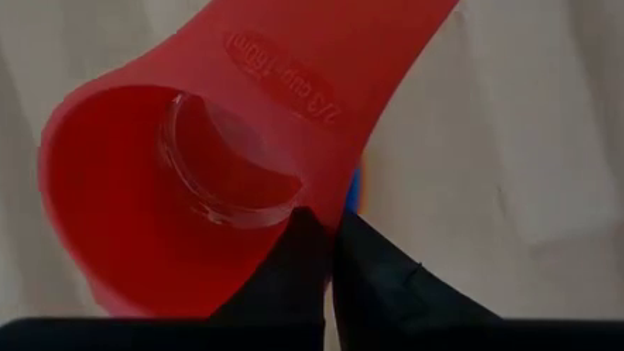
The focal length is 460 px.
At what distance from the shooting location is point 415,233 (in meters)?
0.202

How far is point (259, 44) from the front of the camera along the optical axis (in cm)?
10.0

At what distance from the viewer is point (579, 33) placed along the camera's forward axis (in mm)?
196

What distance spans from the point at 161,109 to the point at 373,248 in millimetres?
80

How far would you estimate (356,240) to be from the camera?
0.288 ft

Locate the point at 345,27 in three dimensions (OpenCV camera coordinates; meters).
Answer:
(0.007, -0.034, 0.103)

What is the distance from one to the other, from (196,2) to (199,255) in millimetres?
128

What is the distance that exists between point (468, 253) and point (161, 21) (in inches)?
6.79

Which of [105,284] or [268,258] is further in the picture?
[105,284]

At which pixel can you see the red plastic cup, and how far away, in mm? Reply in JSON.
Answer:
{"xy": [191, 179], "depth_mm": 138}

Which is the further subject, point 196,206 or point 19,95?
point 19,95

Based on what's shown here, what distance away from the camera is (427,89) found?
0.200 meters

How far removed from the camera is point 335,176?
0.104 meters

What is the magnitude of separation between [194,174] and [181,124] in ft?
0.051

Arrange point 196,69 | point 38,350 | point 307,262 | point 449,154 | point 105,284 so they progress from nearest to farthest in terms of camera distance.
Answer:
point 38,350 → point 307,262 → point 196,69 → point 105,284 → point 449,154

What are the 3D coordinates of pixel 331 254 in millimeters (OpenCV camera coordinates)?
(3, 15, 87)

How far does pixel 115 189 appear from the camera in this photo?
0.415 ft

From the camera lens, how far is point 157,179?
135 mm
